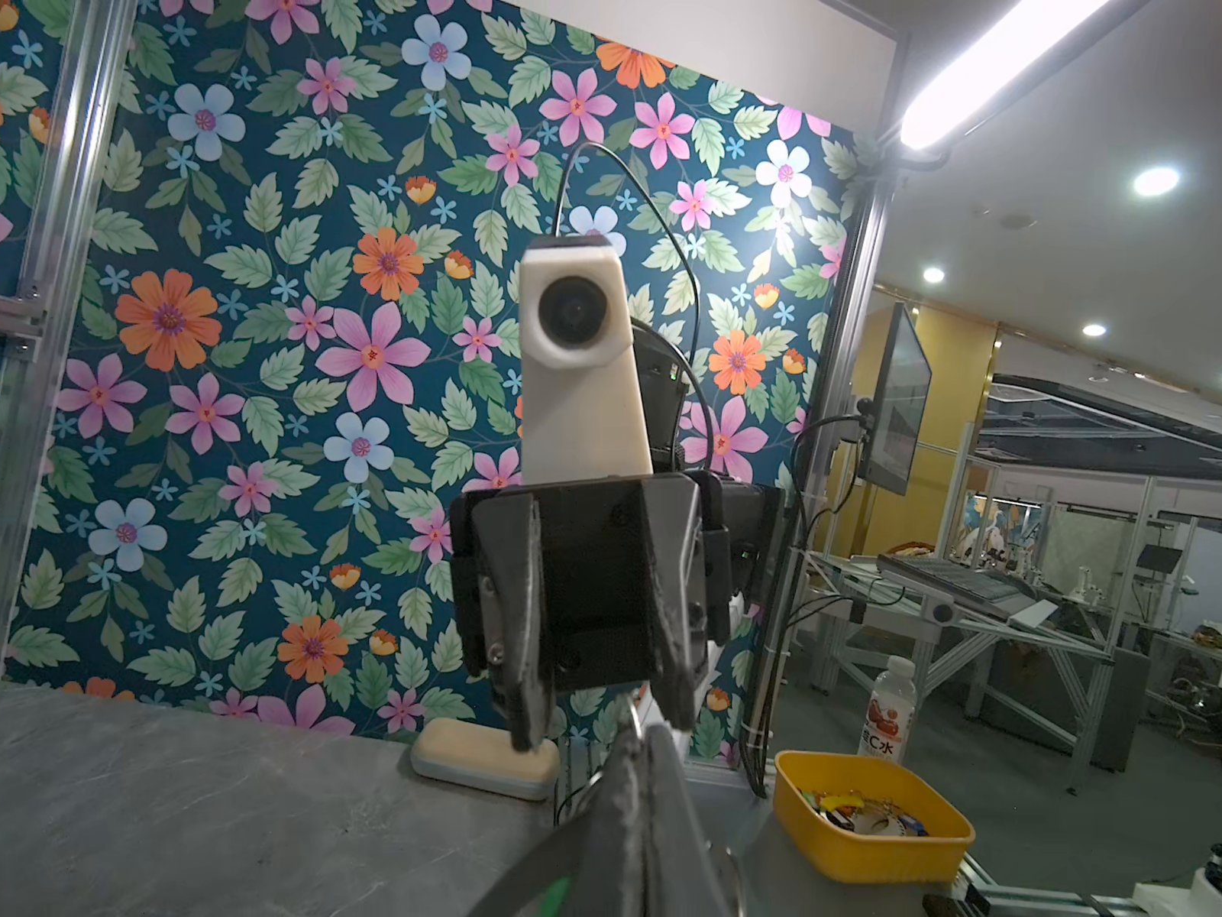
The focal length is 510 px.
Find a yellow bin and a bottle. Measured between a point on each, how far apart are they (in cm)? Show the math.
Yellow bin: pixel (851, 857), depth ≈ 59.0 cm
Bottle: pixel (892, 701), depth ≈ 82.3 cm
Difference in the image plane ≈ 17.1 cm
Depth difference = 82.3 − 59.0 = 23.3 cm
Total distance = √(difference in the image plane² + depth difference²) = √(17.1² + 23.3²) = 28.9 cm
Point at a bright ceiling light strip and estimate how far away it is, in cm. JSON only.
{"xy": [1014, 55], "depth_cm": 50.8}
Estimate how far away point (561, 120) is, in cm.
69.9
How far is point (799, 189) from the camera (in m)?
0.760
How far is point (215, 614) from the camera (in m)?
0.686
